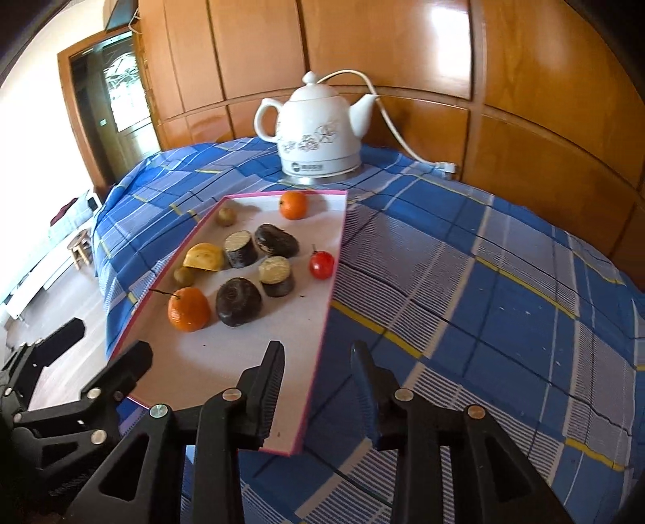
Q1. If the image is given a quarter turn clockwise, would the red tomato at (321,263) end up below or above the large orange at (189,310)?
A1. below

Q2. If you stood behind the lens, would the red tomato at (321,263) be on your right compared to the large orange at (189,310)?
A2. yes

